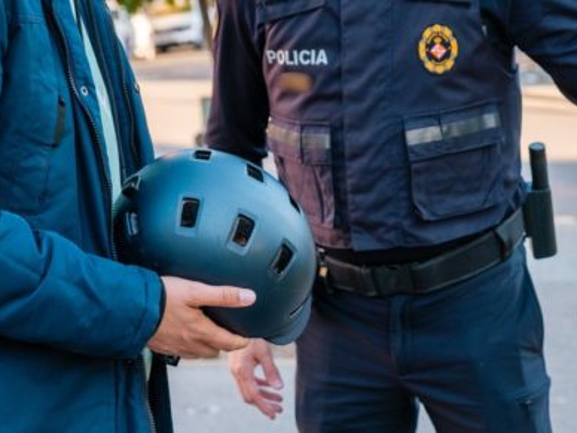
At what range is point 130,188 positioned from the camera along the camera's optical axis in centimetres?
224

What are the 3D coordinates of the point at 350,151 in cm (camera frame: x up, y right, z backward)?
(13, 12, -275)

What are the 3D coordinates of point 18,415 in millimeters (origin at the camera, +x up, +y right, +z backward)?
(-284, -385, -2029)

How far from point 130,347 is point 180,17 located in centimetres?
3108

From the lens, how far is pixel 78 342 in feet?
6.51

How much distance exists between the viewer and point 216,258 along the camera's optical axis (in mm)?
2124

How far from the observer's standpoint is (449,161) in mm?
2732

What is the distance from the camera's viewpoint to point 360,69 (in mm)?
2728

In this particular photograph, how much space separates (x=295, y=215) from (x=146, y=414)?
0.39m

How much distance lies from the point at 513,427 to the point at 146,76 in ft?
76.1

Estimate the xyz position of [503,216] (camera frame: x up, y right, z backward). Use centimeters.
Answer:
(0, 43, -285)

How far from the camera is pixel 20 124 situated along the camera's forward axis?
195 cm

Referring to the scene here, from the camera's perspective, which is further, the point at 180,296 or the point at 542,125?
the point at 542,125

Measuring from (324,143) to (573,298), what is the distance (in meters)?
4.53

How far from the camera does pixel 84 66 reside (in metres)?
2.09

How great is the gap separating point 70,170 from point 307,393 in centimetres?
112

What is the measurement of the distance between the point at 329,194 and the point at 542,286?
4616 mm

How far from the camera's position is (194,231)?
2136 millimetres

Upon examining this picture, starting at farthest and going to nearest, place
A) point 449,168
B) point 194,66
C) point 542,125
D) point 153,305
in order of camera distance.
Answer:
point 194,66, point 542,125, point 449,168, point 153,305

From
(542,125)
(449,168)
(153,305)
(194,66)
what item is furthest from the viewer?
(194,66)

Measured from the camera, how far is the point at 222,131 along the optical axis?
314 centimetres

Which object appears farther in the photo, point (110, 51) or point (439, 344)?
point (439, 344)

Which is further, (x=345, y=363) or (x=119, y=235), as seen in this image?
(x=345, y=363)
